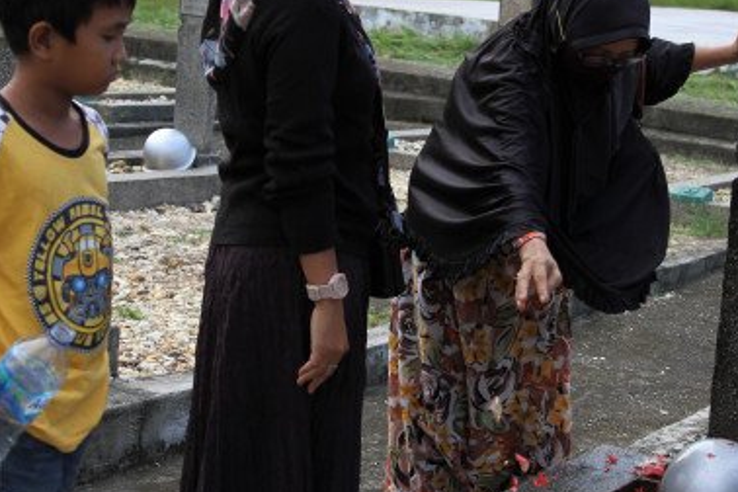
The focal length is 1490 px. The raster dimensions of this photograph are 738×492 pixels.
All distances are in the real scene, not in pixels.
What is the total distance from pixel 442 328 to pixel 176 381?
1542 mm

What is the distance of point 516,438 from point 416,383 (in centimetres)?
33

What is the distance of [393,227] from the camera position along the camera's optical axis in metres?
3.46

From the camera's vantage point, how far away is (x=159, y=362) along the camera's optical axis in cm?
580

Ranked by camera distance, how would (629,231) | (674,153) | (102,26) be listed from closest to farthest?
(102,26)
(629,231)
(674,153)

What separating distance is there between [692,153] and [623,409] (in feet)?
26.6

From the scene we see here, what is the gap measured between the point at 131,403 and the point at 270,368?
6.36 feet

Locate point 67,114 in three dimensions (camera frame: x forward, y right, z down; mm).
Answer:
(2907, -582, -255)

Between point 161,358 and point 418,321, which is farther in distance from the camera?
point 161,358

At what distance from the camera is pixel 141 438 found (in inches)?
203

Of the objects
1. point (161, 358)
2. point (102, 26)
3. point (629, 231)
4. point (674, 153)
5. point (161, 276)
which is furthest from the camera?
point (674, 153)

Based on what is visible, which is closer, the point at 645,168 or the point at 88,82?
the point at 88,82

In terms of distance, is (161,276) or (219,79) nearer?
(219,79)

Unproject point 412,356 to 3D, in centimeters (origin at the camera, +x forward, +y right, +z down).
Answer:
(422, 13, 31)

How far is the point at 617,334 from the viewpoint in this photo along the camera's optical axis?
780 cm

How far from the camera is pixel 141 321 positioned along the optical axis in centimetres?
635

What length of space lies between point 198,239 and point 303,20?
17.3ft

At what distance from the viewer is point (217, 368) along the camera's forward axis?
329cm

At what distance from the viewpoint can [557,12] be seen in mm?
3835

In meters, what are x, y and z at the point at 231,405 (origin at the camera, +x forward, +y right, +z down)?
(3.27, -0.30, 0.35)

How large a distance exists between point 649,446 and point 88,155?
263 centimetres

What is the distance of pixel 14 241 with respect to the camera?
9.11 ft

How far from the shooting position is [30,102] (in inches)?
112
